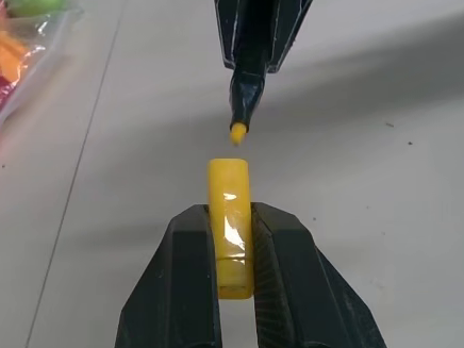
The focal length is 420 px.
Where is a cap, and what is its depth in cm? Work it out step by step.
Location: (231, 216)
Edges: (227, 159), (233, 299)
Size in pixels = √((233 − 227)² + (299 − 159)²) = 140 px
Physical size ≈ 3.2 cm
Depth = focal length × physical size / size in pixels = 420 × 3.2 / 140 = 9.6 cm
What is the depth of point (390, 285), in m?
0.183
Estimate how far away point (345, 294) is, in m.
0.068
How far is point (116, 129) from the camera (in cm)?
32.7
